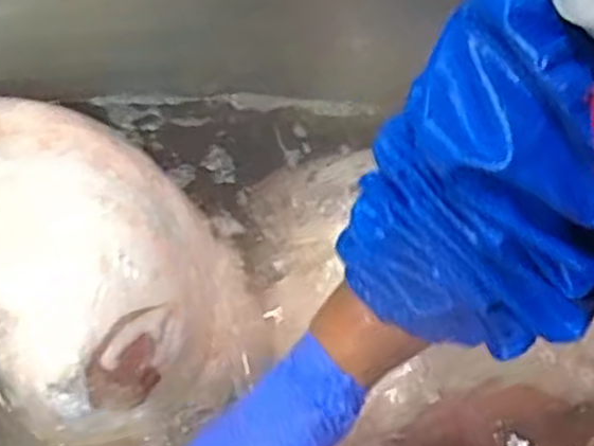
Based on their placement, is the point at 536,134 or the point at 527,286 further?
the point at 527,286

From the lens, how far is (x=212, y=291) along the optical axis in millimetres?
549

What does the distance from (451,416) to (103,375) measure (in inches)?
9.03

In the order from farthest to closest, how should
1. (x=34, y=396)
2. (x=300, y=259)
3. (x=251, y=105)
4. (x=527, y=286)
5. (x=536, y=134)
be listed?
(x=251, y=105), (x=300, y=259), (x=34, y=396), (x=527, y=286), (x=536, y=134)

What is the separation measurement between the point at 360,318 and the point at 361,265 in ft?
0.10

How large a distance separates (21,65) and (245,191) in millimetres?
222

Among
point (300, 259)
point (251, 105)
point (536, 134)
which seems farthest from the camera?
point (251, 105)

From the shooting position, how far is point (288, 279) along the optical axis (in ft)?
1.91

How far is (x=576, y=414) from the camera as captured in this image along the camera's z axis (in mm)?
547

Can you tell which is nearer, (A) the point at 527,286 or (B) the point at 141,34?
(A) the point at 527,286

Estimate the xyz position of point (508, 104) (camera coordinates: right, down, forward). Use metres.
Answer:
(0.088, -0.050, 0.343)

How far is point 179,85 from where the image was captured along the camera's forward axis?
67.8cm

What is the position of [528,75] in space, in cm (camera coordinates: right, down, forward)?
(9.4, -6.1, 33.5)

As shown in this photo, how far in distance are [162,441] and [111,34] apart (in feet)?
1.05

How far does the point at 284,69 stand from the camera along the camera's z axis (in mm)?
669

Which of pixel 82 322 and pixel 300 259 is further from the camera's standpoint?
pixel 300 259

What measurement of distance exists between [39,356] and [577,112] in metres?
0.31

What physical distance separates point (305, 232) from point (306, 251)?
2.4 cm

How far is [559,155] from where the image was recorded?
0.34 m

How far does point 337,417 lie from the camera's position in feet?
1.35

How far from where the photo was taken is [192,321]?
52.9 centimetres

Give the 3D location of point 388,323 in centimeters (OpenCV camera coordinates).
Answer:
(4.4, 5.0, 41.2)

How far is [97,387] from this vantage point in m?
0.48
